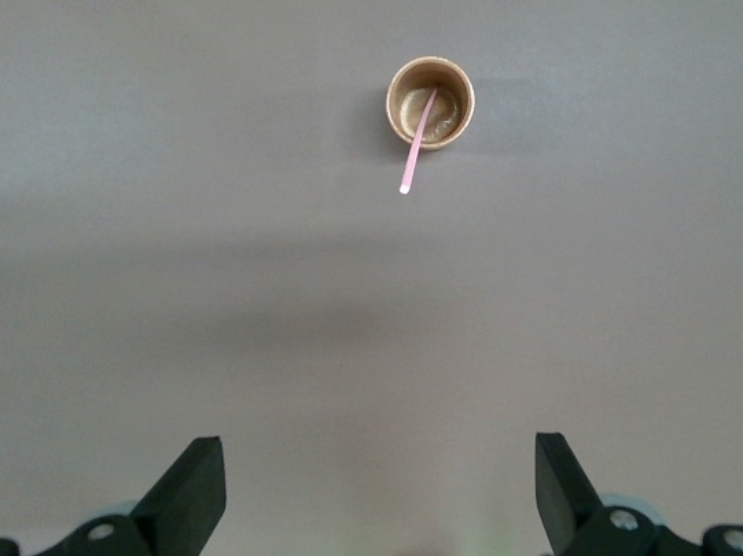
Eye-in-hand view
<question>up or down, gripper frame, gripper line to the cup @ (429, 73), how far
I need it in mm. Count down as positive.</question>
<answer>-190</answer>
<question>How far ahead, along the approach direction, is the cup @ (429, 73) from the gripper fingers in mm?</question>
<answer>377</answer>
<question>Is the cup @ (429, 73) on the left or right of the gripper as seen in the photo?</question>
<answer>right</answer>
